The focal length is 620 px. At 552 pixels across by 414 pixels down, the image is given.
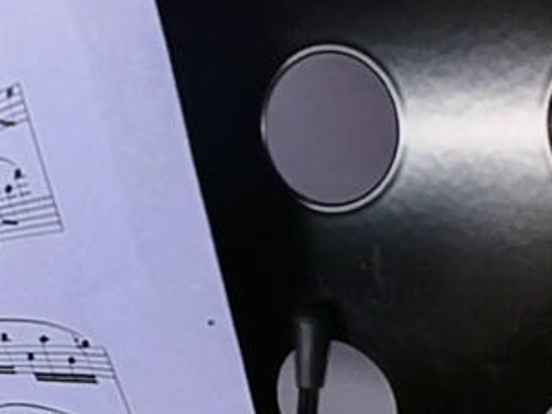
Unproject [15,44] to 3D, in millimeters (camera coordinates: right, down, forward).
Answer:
(-40, -25, 87)

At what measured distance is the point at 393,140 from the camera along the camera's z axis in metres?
0.080

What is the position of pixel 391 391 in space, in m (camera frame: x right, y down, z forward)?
(0.017, 0.026, 0.085)

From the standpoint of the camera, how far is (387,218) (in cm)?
8.0

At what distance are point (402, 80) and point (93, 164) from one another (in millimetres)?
46

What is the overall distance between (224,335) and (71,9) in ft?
0.172

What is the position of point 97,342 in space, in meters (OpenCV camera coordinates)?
(-0.030, 0.023, 0.099)

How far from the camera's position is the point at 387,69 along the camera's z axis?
80mm

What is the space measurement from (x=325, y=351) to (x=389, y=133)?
32 millimetres

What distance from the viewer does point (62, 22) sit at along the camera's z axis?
84mm

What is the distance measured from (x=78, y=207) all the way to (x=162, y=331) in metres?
0.023

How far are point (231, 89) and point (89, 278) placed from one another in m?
0.037

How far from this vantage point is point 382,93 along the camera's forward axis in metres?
0.080

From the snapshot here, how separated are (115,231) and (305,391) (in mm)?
37

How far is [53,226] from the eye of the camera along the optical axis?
95 mm

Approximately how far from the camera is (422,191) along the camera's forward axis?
77 millimetres

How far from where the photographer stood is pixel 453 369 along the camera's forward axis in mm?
80

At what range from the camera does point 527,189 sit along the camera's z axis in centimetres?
7.0
